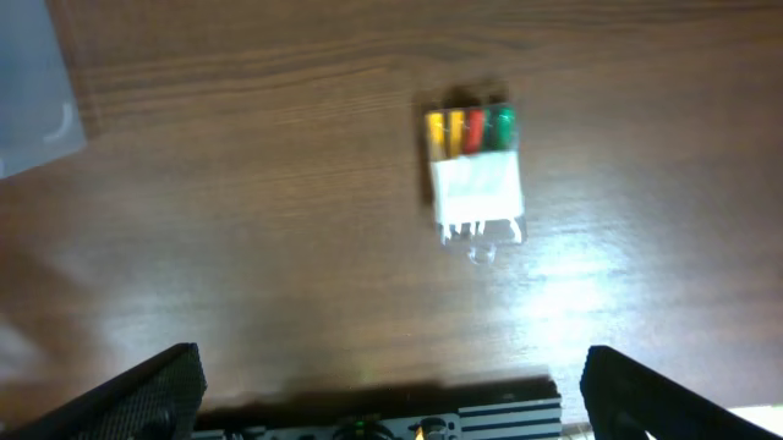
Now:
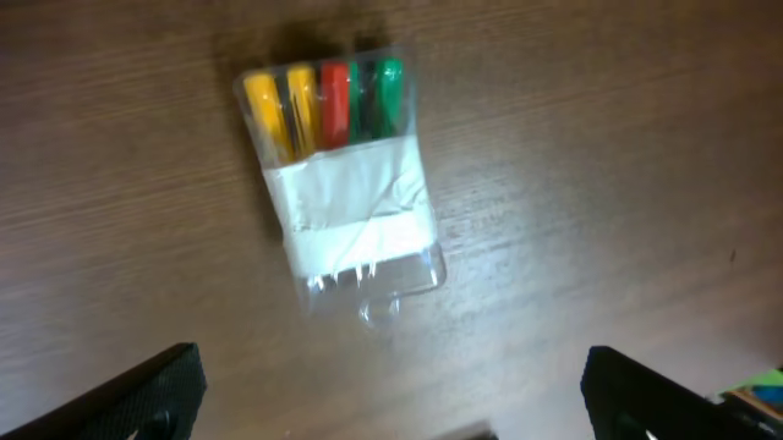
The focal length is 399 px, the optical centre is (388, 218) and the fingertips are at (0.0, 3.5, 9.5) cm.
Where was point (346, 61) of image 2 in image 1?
[482, 109]
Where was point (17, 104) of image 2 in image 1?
[321, 120]
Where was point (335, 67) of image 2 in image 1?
[476, 112]
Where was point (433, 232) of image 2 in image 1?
[521, 208]
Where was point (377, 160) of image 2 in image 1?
[493, 163]
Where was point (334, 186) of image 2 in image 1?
[466, 174]
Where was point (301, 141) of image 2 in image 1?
[452, 149]
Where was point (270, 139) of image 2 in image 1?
[437, 147]
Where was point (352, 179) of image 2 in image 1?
[477, 171]
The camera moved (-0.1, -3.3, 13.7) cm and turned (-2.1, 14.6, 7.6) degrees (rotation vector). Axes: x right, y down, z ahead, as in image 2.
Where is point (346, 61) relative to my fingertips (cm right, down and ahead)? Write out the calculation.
Match in image 1: (482, 109)
Lens distortion: small, but the point shifts too little to triangulate reliably
Estimated depth ≈ 15.5 cm
Right of the camera = (x − centre x) × depth ÷ focal length = (346 − 388) × 15.5 ÷ 399 = -1.6 cm
Down from the camera = (y − centre y) × depth ÷ focal length = (61 − 218) × 15.5 ÷ 399 = -6.1 cm
From the fingertips = (right, down, depth) − fingertips = (-1.6, -6.1, 15.5) − (0.0, 3.5, 9.5) = (-1.6, -9.6, 6.0) cm
Between the fingers? no
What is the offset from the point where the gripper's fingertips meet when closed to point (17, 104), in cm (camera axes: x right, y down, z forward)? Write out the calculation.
Match in image 1: (321, 120)
Lens distortion: small
With the camera's turn undone = (321, 120) rotated by (2.1, -14.6, -7.6) degrees = (193, 113)
Shift in x = 193 − 17 = 176 px
Pixels from centre = 193 − 388 = -195 px
Depth = (focal length × move right − pixels from centre × move ahead) ÷ shift = (399 × (-0.1) − (-195) × 13.7) ÷ 176 = (-39.9 − (-2671.5)) ÷ 176 = 2631.6 ÷ 176 = 15.0 cm
Right of the camera ≈ -14.1 cm
Down from the camera ≈ -4.3 cm
From the fingertips = (right, down, depth) − fingertips = (-14.1, -4.3, 15.0) − (0.0, 3.5, 9.5) = (-14.1, -7.8, 5.5) cm
Between the fingers? no
